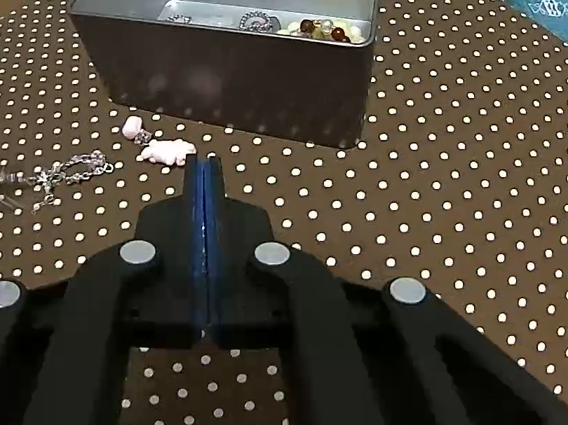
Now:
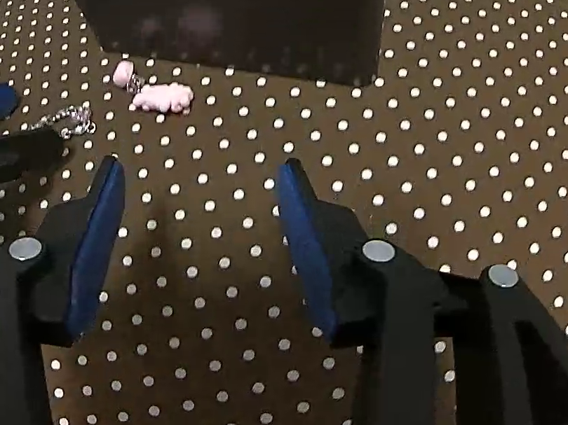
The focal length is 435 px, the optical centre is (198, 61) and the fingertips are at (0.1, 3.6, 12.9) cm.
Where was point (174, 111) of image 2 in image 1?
[178, 165]
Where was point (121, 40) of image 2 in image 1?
[129, 93]
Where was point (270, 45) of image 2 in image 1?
[267, 109]
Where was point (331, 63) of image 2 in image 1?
[321, 127]
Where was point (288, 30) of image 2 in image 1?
[285, 98]
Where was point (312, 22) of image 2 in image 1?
[304, 93]
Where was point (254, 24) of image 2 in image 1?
[254, 90]
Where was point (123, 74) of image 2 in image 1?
[132, 128]
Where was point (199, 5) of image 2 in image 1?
[205, 71]
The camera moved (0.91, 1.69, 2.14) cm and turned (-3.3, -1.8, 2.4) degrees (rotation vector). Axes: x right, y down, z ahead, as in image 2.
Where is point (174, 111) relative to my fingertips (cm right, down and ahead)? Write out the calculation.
In image 1: (178, 165)
Lens distortion: too large to triangulate
Depth by eye ≈ 19.1 cm
Right of the camera = (x - centre x) * depth / focal length = (174 - 198) * 19.1 / 435 = -1.1 cm
Down from the camera = (y - centre y) * depth / focal length = (111 - 61) * 19.1 / 435 = 2.2 cm
Offset = (right, down, depth) - fingertips = (-1.1, 2.2, 19.1) - (0.1, 3.6, 12.9) = (-1.2, -1.4, 6.2) cm
If I closed now, would that point be between the fingertips? no
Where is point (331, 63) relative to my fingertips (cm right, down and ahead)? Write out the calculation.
In image 1: (321, 127)
Lens distortion: too large to triangulate
Depth by eye ≈ 17.2 cm
Right of the camera = (x - centre x) * depth / focal length = (331 - 198) * 17.2 / 435 = 5.3 cm
Down from the camera = (y - centre y) * depth / focal length = (63 - 61) * 17.2 / 435 = 0.1 cm
Offset = (right, down, depth) - fingertips = (5.3, 0.1, 17.2) - (0.1, 3.6, 12.9) = (5.2, -3.5, 4.3) cm
If I closed now, would that point be between the fingertips? no
